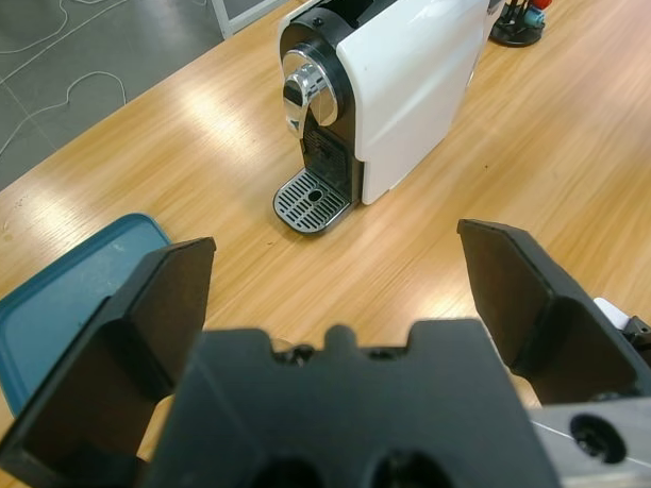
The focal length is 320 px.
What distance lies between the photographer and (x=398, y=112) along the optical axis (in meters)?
0.311

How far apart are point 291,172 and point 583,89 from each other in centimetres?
47.8

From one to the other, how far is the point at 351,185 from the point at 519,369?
0.306 meters

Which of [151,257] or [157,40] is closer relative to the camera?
[151,257]

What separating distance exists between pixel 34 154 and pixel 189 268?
2.000 meters

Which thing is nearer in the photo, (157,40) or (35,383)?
(35,383)

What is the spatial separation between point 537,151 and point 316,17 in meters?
0.370

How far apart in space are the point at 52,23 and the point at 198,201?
2.535 metres

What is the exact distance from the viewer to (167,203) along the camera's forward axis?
44.7 centimetres

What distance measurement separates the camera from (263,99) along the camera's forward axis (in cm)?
52.1

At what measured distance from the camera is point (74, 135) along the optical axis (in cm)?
156.3

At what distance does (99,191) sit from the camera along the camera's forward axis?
0.461 meters

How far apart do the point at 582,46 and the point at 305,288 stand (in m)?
0.630

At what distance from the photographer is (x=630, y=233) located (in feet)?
1.262

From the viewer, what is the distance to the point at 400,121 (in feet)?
1.060

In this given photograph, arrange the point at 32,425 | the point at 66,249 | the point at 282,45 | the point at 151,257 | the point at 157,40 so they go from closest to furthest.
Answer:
the point at 32,425, the point at 151,257, the point at 282,45, the point at 66,249, the point at 157,40

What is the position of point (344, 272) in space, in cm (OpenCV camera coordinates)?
(2.3, 3.6, 38.8)

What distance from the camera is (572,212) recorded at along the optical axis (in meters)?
0.403

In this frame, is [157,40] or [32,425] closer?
[32,425]

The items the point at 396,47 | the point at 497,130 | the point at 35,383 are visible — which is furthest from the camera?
the point at 497,130

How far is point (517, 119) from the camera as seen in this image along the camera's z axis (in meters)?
0.474

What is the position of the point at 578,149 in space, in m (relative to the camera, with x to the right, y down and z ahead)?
(0.361, -0.135, 0.444)

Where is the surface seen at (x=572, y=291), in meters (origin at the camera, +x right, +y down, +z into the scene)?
(0.057, 0.011, 0.070)
